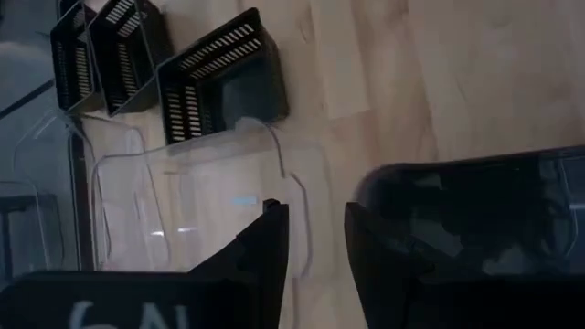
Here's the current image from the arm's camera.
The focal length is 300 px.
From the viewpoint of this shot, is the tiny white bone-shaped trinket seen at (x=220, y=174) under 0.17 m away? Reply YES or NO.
not in this picture

Is there a dark grey basket in this image? Reply YES or NO.
YES

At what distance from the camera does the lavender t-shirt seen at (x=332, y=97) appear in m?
can't see any lavender t-shirt

